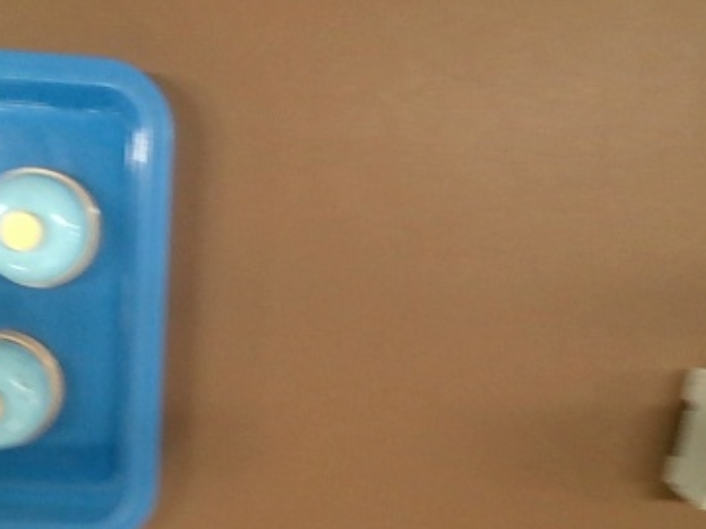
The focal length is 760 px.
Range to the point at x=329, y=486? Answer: 0.445 m
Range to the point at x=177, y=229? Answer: 0.419 m
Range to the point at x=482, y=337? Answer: 0.448 m
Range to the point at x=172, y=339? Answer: 0.425 m
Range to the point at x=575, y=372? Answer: 0.457 m
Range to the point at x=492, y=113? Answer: 0.436 m
